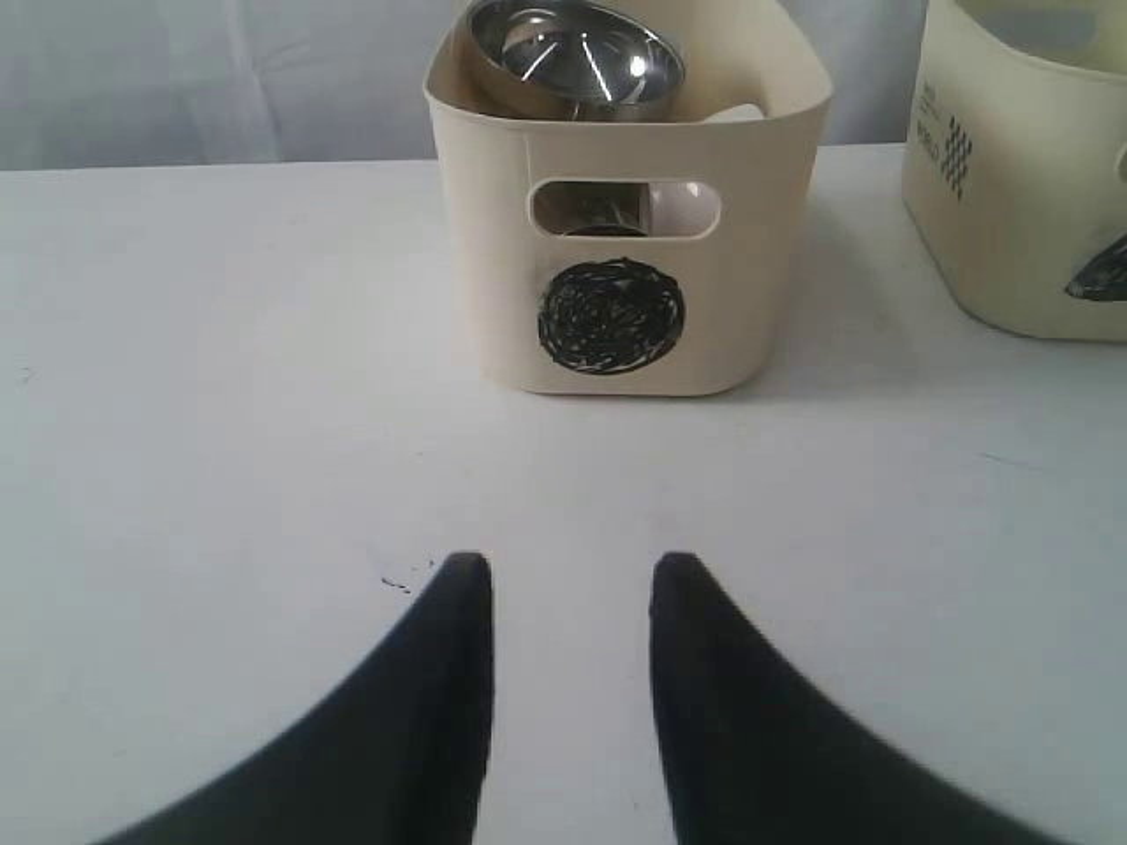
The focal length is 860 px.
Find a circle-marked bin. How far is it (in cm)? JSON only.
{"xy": [666, 315], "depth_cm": 37.9}
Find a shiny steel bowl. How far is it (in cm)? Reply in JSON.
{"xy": [550, 60], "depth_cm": 47.9}
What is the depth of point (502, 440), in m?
0.402
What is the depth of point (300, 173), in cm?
67.6
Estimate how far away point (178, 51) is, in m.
0.681
